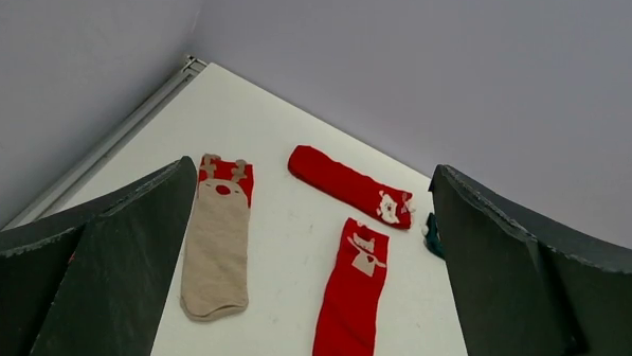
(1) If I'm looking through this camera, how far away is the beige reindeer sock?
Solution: approx. 51.1 cm
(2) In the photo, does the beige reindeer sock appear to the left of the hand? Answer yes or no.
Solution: yes
